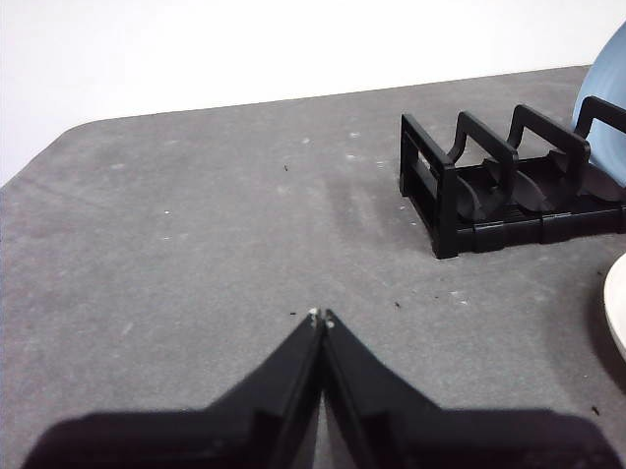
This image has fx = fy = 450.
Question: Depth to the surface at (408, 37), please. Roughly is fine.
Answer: 0.71 metres

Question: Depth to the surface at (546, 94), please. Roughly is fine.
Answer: 0.64 metres

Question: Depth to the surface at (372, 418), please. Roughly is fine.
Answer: 0.07 metres

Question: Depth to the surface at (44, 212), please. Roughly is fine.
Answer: 0.46 metres

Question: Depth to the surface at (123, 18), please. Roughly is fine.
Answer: 0.67 metres

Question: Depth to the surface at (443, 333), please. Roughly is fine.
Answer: 0.28 metres

